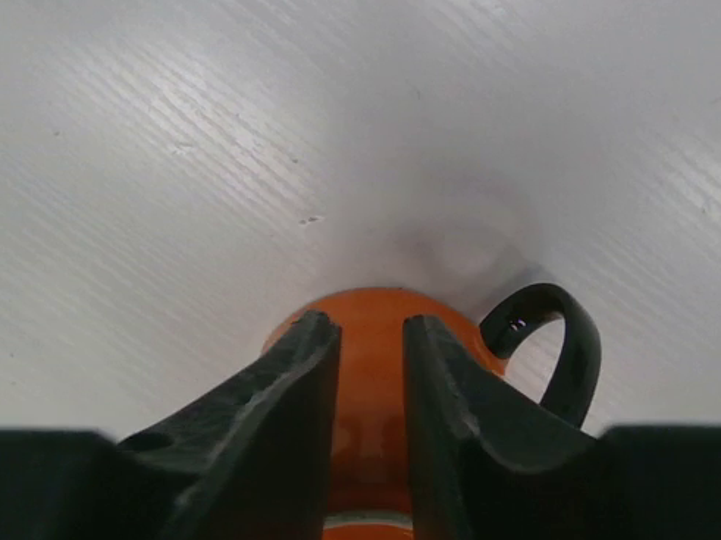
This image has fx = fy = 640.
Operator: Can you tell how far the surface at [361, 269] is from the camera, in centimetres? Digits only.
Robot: 20.4
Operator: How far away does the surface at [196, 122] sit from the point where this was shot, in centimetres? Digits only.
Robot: 18.6
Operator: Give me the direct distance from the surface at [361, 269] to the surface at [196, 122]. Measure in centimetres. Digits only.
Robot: 6.8
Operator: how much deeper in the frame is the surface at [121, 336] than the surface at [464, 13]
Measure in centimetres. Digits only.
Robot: 4.7
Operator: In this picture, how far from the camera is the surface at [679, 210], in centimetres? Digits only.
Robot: 19.2
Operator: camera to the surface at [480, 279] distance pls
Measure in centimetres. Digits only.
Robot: 20.4
